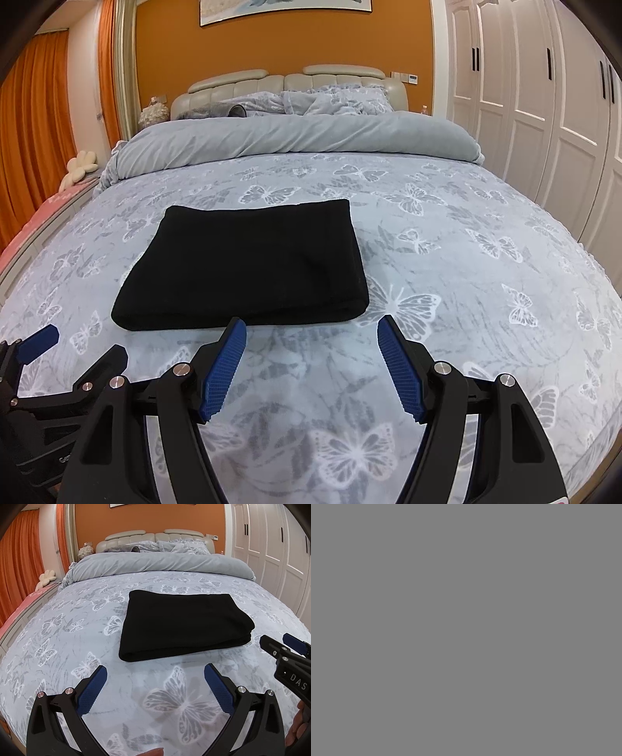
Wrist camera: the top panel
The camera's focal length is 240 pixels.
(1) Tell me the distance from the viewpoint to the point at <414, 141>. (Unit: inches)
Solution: The depth is 30.0 in.
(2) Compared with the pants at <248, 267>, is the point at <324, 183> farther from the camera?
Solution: yes
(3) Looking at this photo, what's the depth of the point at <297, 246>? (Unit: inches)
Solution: 10.7 in.
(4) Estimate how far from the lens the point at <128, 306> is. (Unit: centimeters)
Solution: The depth is 21.7 cm.
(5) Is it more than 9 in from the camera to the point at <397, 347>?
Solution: no
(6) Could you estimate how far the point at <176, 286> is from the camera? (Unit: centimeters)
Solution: Depth: 23.9 cm.
